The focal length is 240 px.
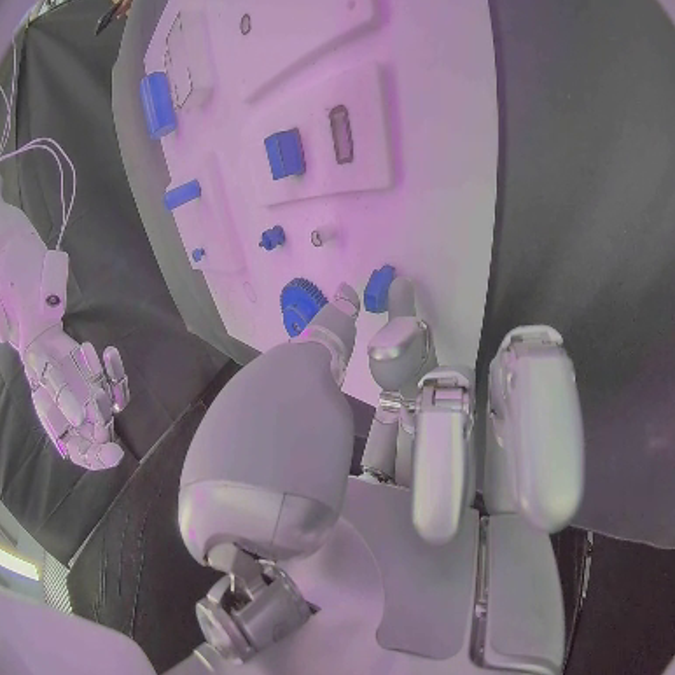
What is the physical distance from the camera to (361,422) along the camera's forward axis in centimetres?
26.4

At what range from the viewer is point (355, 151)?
112 millimetres

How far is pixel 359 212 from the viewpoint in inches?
5.44

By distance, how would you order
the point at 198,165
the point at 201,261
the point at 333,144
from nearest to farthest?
the point at 333,144
the point at 198,165
the point at 201,261

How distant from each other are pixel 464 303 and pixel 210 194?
0.241 meters

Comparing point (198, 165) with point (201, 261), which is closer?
point (198, 165)

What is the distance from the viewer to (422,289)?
0.451ft

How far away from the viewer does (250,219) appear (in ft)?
0.666

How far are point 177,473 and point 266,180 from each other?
1060mm

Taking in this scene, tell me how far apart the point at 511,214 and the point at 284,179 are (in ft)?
0.473

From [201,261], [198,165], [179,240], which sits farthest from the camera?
[179,240]

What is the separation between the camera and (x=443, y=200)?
10.5cm

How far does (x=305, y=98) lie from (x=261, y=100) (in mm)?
46

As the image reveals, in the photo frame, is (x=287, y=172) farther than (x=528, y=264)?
Yes

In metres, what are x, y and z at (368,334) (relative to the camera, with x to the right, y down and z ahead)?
(0.024, -0.002, 0.184)

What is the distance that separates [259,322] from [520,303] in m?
0.277

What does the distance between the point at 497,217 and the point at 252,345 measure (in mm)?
333

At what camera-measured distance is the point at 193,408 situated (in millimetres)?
1098

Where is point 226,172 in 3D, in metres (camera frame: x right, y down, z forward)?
(-0.106, -0.124, 0.190)

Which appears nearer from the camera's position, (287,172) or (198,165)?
(287,172)

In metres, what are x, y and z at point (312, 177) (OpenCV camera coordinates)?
(-0.017, -0.081, 0.137)

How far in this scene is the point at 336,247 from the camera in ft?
0.534

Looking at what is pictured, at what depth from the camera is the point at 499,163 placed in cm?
8.5
